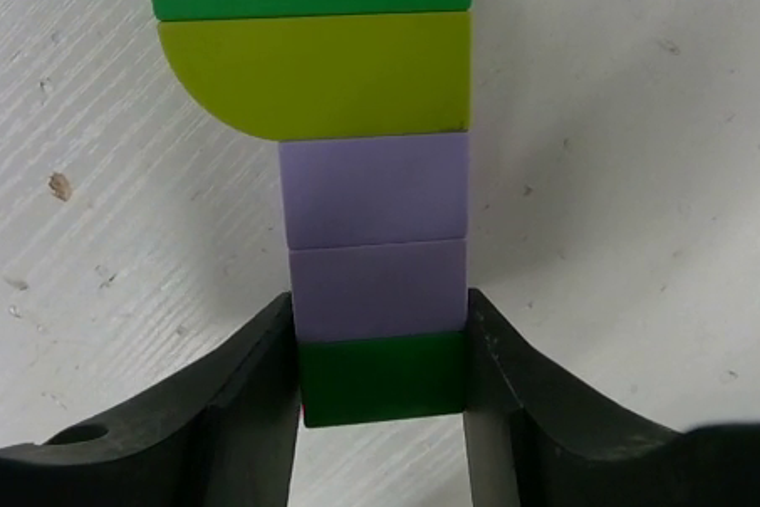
How wide do my fingers need to spread to hold the lavender brick at x=386, y=190?
1.8 centimetres
What's the camera's distance to the green plastic brick at x=400, y=376?
12.7 centimetres
Actual length of the lavender brick at x=386, y=190, please.
3.2 centimetres
What's the distance from my viewpoint to the lavender brick at x=386, y=190?
11.4 centimetres
Estimate the distance that separates the green plastic brick at x=400, y=376 and the lavender brick at x=386, y=190.
3.7 centimetres
